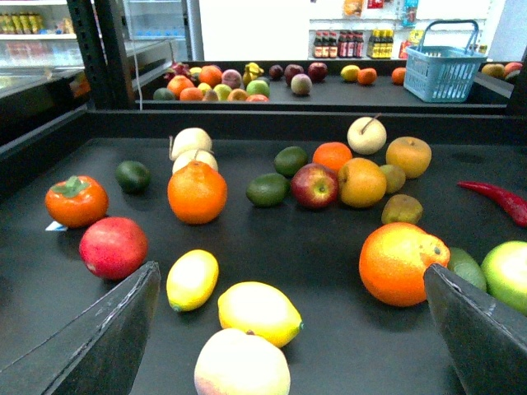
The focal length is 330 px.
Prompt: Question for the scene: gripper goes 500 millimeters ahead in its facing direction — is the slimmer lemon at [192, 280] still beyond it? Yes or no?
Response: No

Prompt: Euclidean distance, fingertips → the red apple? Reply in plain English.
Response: Distance from the claw tips to the red apple is estimated at 374 millimeters.

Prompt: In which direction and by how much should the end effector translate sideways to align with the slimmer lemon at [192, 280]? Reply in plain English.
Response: The horizontal offset in the image from the tool tip to the slimmer lemon at [192, 280] is 94 millimeters to the left.

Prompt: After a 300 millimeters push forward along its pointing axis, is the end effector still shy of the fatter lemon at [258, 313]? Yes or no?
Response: No

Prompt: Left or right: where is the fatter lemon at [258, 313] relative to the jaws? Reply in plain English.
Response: The side of the gripper that the fatter lemon at [258, 313] is on is the left.

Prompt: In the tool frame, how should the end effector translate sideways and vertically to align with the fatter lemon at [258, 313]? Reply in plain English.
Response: The alignment correction needed for the fatter lemon at [258, 313] in the tool frame is 14 millimeters to the left and 199 millimeters down.

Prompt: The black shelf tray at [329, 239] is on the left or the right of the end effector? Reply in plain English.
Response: To line up with the black shelf tray, the gripper must shift right.

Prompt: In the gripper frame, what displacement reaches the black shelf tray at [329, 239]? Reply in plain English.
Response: In the end effector's own frame, reaching the black shelf tray at [329, 239] takes a move of 97 millimeters to the right, 249 millimeters down and 353 millimeters forward.

